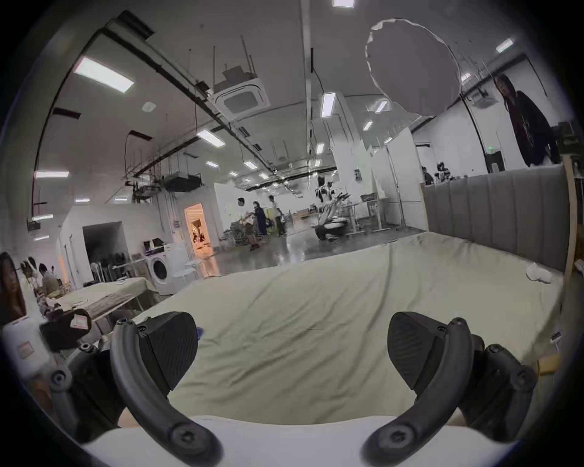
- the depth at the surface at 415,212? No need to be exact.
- It's 265 cm away.
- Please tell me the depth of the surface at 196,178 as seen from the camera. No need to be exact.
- The depth is 699 cm.
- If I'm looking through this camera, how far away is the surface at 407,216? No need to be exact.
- About 301 cm from the camera.
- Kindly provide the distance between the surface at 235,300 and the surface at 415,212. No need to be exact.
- Estimated: 324 cm.
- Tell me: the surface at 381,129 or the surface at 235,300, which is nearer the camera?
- The surface at 235,300.
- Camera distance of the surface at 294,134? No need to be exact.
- The camera is 813 cm from the surface at 294,134.
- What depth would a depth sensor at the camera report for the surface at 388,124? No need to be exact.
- I'd say 743 cm.
